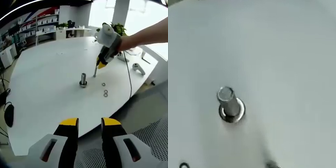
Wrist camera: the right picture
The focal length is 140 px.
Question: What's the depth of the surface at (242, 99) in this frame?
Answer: 20.9 cm.

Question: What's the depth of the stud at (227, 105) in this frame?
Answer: 14.5 cm.

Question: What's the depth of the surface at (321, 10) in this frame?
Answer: 34.7 cm.

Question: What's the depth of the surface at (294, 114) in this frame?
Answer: 19.6 cm.

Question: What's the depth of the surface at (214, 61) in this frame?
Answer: 24.6 cm.

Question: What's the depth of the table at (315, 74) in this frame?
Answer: 23.1 cm.

